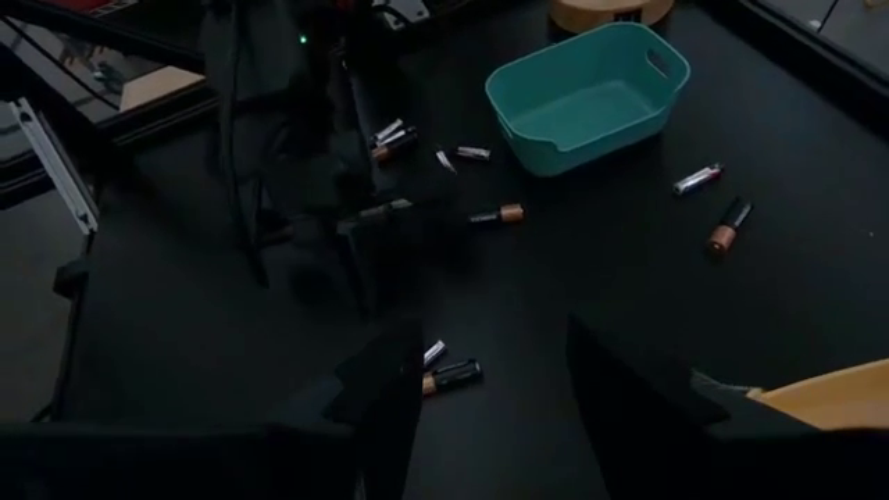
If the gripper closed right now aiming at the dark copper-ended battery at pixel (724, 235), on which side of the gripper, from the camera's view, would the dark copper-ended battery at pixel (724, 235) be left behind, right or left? right
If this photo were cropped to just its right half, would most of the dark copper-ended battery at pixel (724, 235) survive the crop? yes
